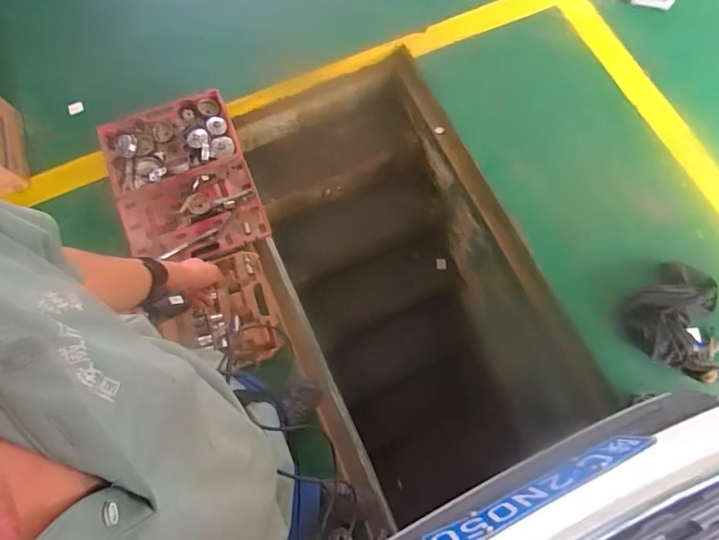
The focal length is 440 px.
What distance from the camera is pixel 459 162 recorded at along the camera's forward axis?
1807 millimetres

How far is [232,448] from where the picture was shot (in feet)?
1.511

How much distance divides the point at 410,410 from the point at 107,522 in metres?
2.322

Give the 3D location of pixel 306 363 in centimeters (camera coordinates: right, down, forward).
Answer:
(-17.6, 31.3, 146.5)

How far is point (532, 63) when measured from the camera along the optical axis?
1763 mm

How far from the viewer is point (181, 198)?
1608mm

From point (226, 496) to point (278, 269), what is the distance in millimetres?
1201

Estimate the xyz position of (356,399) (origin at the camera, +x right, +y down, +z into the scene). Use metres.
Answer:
(-0.020, 0.736, 2.495)

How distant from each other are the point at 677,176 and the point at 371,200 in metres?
1.200

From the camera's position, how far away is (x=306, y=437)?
4.453 feet

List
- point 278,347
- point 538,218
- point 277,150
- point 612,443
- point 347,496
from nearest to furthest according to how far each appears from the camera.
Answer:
1. point 612,443
2. point 347,496
3. point 278,347
4. point 538,218
5. point 277,150

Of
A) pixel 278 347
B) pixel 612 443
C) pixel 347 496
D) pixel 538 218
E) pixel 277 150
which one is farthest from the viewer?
pixel 277 150

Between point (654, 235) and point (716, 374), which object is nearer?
point (716, 374)

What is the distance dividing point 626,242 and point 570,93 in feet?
2.088

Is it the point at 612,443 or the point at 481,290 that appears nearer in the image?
the point at 612,443

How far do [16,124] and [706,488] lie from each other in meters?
2.228

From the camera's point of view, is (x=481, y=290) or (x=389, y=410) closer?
(x=481, y=290)

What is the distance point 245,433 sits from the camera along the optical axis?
0.501 m

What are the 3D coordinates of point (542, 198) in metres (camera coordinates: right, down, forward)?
(0.713, -0.280, 1.704)

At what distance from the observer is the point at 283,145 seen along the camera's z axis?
1.930 metres

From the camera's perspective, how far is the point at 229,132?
5.581 feet

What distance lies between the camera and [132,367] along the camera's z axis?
0.327 metres

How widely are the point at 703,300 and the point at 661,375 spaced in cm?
28.1
